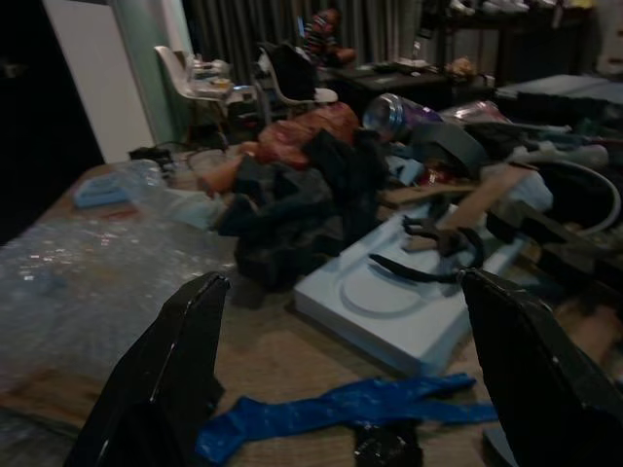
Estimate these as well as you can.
Q: From where this photo was taken, how far away is pixel (x=184, y=224)? Use a full sentence.
A: Measured from the camera, pixel (x=184, y=224) is 0.289 meters away.
Q: At which pixel can you see the blue strap, and how far away, in m? Not visible? Then just say "absent".
A: (x=341, y=409), 0.207 meters
